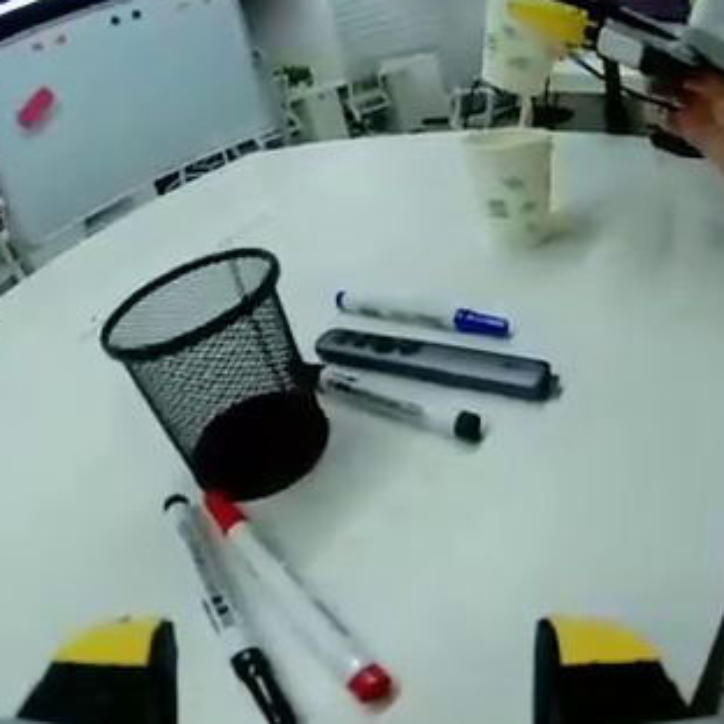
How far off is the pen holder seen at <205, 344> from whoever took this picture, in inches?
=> Close to 7.3in.
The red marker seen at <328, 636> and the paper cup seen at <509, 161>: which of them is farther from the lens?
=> That would be the paper cup.
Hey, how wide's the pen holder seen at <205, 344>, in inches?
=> Looks like 2.8in.
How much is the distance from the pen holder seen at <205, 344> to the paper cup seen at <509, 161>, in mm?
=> approx 270mm
